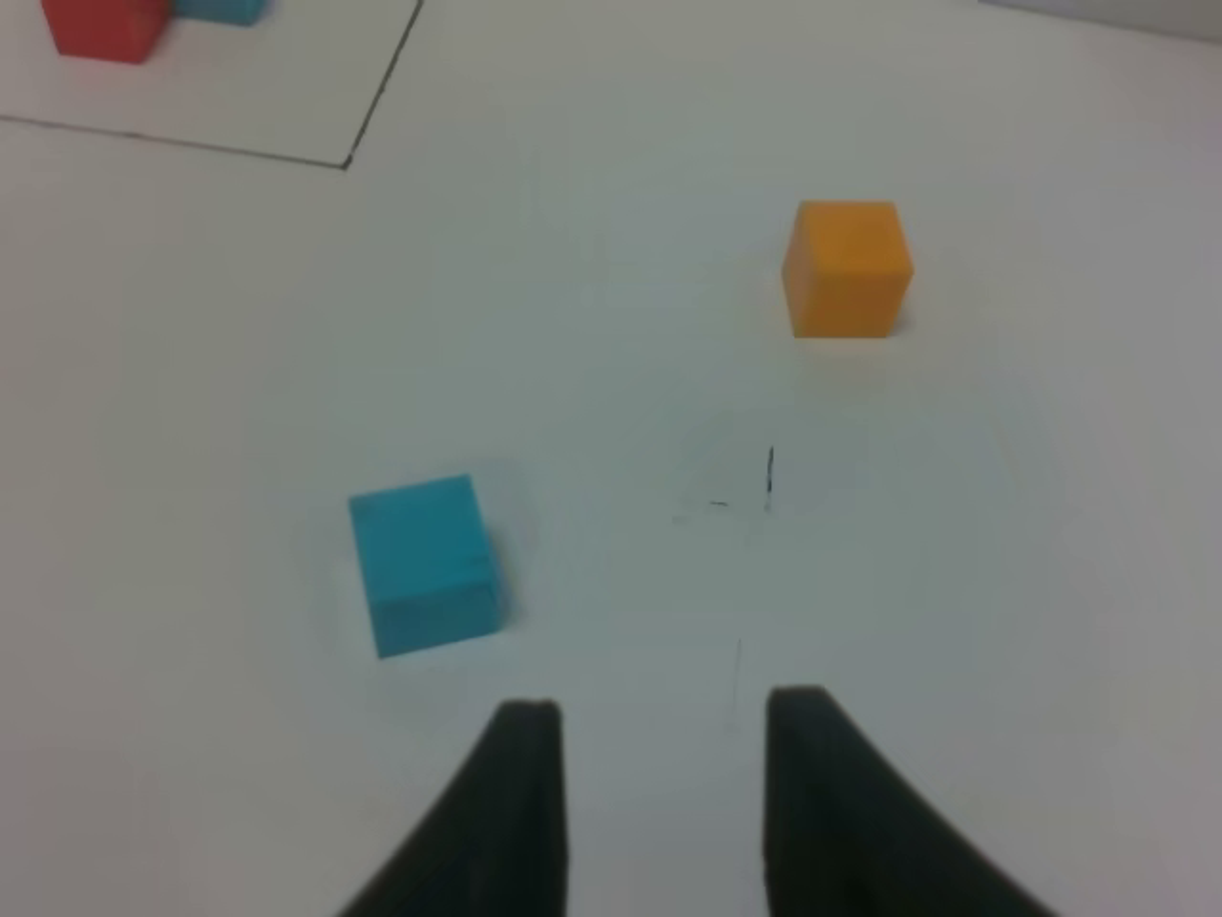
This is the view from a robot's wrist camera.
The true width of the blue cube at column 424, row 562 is 4.1 centimeters.
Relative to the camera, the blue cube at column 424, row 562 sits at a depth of 36.0 centimeters.
